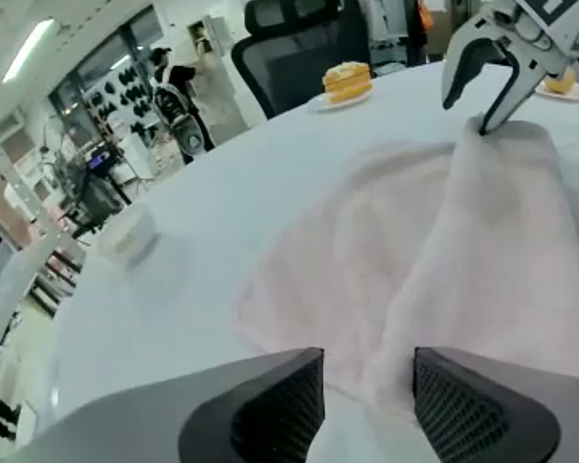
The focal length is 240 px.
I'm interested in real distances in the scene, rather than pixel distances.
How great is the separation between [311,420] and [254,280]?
0.144m

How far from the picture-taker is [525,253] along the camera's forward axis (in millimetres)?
112

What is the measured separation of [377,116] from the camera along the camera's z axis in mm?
397

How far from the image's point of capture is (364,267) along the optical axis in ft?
0.621

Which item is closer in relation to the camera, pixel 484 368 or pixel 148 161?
pixel 484 368

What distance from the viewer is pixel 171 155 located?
13.588ft

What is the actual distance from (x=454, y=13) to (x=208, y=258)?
4.216 m

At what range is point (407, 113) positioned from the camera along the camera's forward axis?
371 millimetres

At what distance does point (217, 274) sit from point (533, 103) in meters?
0.586

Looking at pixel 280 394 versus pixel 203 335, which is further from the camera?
pixel 203 335

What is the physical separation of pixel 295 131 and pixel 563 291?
484 millimetres

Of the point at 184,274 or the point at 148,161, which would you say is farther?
the point at 148,161

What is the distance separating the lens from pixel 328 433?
0.124 m

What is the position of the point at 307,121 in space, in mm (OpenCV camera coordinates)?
(30, -232, 491)

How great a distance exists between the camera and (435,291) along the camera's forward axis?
0.438 feet

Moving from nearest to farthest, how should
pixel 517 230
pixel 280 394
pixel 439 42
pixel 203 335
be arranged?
1. pixel 280 394
2. pixel 517 230
3. pixel 203 335
4. pixel 439 42

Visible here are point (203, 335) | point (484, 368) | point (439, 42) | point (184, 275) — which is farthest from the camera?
point (439, 42)

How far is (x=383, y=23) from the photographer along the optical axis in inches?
94.18

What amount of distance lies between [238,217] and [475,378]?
11.68 inches

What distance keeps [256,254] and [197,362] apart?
0.114 metres

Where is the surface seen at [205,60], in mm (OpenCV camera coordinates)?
(-1215, -2150, 2853)

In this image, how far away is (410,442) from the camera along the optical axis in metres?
0.099

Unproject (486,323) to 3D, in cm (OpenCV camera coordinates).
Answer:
(10.9, 5.6, 10.4)
